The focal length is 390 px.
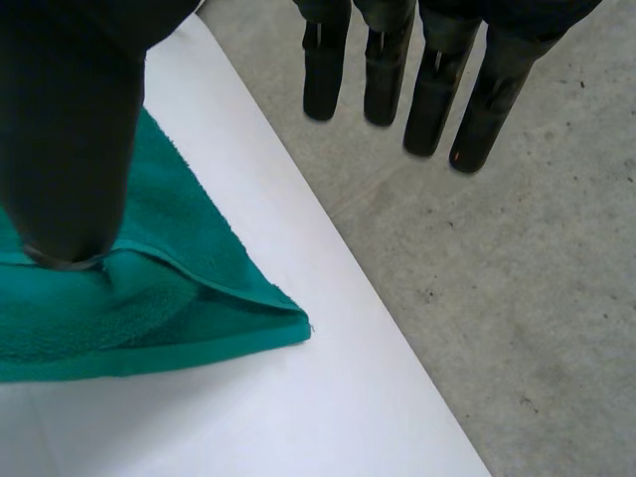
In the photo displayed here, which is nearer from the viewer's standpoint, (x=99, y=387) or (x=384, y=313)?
(x=99, y=387)

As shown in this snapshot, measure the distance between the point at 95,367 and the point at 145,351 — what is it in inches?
1.34

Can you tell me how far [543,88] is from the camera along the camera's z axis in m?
0.57

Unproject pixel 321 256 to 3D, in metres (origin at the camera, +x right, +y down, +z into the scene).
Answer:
(0.010, 0.032, 0.579)

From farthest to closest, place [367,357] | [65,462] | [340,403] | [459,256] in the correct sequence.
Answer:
[459,256] → [367,357] → [340,403] → [65,462]

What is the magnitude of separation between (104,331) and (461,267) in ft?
1.72

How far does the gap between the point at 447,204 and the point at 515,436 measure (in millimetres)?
365

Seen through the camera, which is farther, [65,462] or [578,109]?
[578,109]

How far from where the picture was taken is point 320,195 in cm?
73.4

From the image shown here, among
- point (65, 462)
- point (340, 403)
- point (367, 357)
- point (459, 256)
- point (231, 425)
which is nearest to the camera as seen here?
point (65, 462)

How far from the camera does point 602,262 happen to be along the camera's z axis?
53.3 centimetres

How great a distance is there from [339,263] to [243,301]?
29.7 centimetres

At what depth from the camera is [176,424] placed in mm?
243

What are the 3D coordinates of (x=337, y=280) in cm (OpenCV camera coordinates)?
(3.3, 6.6, 57.1)

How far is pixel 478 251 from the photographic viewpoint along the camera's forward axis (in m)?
0.61

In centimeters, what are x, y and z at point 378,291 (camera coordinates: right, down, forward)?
(11.0, 9.7, 67.9)

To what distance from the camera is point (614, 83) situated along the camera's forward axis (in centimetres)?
53.1

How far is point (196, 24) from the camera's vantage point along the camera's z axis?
0.83m

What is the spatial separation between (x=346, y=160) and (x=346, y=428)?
1.533 ft

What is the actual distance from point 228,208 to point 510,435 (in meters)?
0.53

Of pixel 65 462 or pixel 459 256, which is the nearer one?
pixel 65 462

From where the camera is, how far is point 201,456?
0.24m

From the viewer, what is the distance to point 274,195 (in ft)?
1.92
